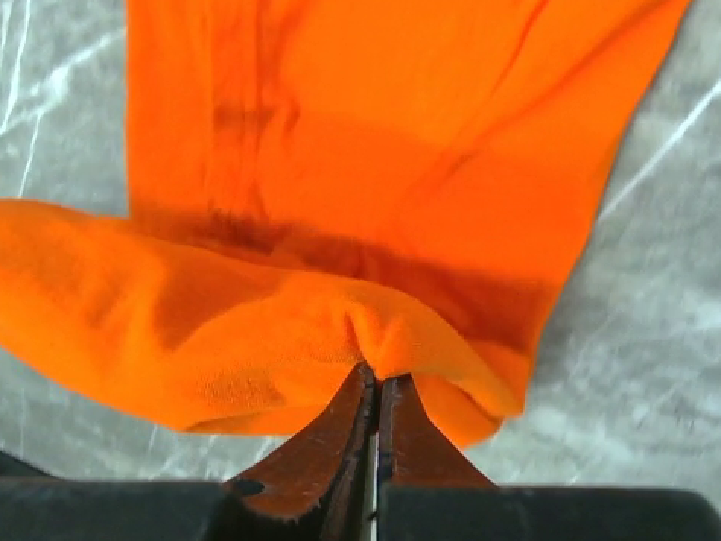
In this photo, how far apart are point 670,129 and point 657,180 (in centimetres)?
1.9

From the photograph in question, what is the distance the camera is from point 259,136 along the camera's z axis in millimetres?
284

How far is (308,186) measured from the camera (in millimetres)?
280

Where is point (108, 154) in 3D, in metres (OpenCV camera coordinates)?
(-0.132, -0.061, 0.327)

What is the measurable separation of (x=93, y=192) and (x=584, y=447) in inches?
11.31

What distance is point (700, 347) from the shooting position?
0.24 meters

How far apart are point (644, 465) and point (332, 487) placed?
238 millimetres

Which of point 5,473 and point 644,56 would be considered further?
point 5,473

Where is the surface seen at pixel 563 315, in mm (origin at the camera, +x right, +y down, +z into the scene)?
(90, 20, 258)

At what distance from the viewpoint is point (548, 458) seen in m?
0.28

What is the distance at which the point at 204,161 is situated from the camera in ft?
0.97

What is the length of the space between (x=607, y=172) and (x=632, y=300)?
56mm

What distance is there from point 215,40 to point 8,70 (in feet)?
0.45

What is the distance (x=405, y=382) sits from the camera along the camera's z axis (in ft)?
0.41

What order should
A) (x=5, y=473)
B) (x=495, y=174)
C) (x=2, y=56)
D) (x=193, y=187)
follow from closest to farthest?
1. (x=495, y=174)
2. (x=193, y=187)
3. (x=2, y=56)
4. (x=5, y=473)

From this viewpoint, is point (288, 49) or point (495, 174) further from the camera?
point (288, 49)

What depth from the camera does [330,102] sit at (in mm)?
267

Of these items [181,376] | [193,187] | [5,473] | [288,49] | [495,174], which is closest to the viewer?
[181,376]

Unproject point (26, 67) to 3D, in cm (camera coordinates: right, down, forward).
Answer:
(-17.5, -10.6, 33.1)

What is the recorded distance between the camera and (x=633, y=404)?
0.26 m

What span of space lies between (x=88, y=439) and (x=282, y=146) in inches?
9.71

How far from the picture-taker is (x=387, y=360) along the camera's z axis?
0.13 m

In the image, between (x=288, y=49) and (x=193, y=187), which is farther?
(x=193, y=187)
